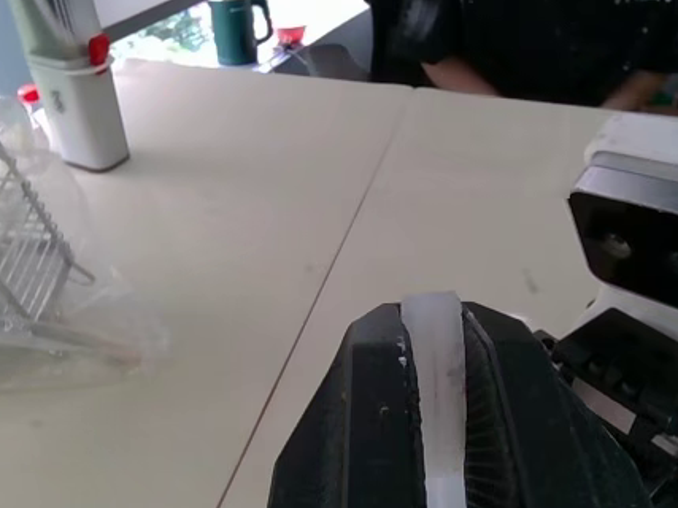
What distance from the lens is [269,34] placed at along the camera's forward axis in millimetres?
1618

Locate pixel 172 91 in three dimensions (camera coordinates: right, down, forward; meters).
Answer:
(-0.187, -0.182, 0.720)

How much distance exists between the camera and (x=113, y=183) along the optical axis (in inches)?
22.03

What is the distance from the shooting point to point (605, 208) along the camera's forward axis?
15.6 cm

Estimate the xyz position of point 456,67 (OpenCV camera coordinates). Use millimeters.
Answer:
(191, -303, 1027)

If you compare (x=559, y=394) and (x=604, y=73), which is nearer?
(x=559, y=394)

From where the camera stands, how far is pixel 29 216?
35.7 centimetres

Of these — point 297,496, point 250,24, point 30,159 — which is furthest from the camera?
point 250,24

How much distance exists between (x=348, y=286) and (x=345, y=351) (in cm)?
37.0

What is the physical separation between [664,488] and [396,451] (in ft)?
0.442

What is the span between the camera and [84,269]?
1.342 feet

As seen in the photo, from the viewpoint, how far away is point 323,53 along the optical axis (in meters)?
1.105

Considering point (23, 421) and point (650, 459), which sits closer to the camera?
point (650, 459)

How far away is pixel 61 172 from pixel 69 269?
65mm

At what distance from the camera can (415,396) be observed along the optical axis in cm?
7.2

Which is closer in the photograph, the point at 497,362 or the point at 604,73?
the point at 497,362

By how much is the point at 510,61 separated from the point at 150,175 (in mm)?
655

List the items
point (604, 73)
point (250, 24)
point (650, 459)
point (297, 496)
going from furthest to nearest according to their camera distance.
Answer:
point (250, 24)
point (604, 73)
point (650, 459)
point (297, 496)

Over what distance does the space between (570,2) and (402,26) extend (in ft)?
0.836

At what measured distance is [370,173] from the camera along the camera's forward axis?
57.9cm

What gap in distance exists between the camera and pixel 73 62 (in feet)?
1.701

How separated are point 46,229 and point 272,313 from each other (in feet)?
0.482

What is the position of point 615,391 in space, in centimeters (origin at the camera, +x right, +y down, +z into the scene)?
(7.1, 3.6, 15.8)
